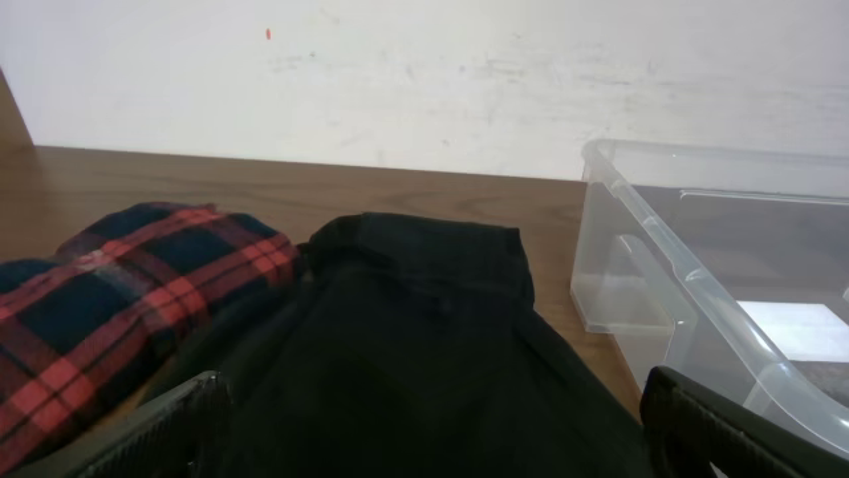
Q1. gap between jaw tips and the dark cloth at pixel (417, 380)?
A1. I estimate 16.2 centimetres.

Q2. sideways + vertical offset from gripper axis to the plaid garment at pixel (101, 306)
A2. You'd move 20.4 centimetres left and 8.2 centimetres down.

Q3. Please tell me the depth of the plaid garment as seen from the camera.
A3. Looks like 26.7 centimetres.

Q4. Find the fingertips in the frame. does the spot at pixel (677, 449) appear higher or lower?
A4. In the frame, the spot at pixel (677, 449) appears lower than the fingertips.

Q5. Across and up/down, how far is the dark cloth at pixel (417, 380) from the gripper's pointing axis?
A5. Move the gripper 0.6 centimetres left and 11.1 centimetres down.

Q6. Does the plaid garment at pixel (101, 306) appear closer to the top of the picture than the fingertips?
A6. Yes.

